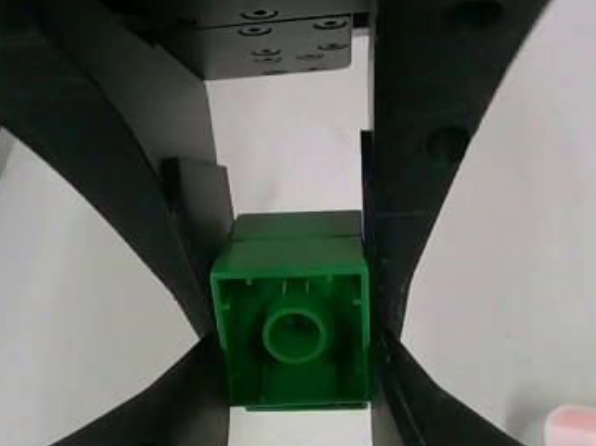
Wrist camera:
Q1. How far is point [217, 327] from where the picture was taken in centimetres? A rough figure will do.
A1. 15

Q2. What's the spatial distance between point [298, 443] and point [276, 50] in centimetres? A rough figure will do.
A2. 26

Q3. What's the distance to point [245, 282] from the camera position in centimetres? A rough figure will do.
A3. 15

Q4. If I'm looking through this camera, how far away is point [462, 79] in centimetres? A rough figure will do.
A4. 10

